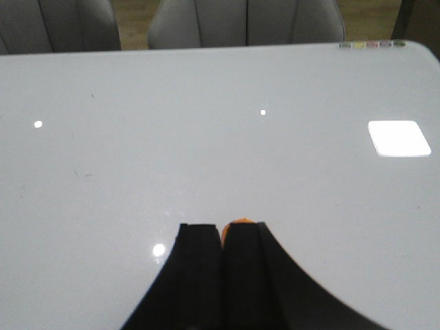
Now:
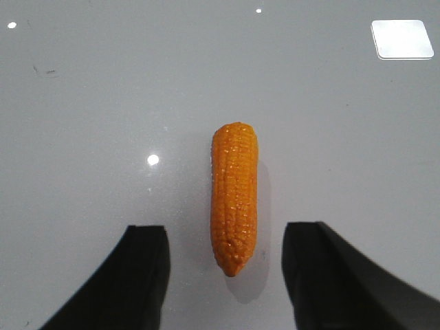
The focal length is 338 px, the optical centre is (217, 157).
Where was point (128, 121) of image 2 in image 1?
[151, 218]
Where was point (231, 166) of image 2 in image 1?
hidden
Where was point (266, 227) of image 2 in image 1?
hidden
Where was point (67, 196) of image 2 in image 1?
[96, 285]
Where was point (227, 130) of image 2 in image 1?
hidden
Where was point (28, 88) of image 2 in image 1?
[69, 190]
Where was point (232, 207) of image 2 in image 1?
hidden
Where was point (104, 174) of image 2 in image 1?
[128, 265]
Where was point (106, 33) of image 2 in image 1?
[136, 145]
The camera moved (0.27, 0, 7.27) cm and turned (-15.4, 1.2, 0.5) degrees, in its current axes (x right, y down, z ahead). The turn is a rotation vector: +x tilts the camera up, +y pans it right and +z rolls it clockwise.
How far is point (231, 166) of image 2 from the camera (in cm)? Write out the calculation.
Same point in image 1: hidden, so can't triangulate
Estimated depth ≈ 29.0 cm
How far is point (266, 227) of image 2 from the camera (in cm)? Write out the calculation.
Same point in image 1: hidden, so can't triangulate
Estimated depth ≈ 30.6 cm
